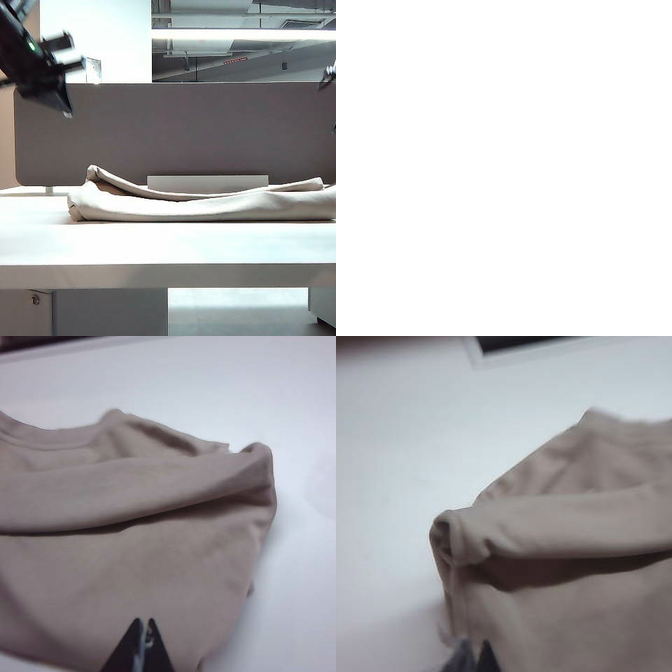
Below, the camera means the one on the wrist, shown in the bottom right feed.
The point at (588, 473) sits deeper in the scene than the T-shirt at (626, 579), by 5cm.
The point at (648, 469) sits 37cm from the camera.
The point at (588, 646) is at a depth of 28cm.
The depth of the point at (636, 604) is 30cm.
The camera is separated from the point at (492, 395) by 39cm.
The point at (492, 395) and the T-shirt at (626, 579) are 21cm apart.
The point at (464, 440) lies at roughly 37cm from the camera.
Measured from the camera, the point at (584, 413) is 39cm away.
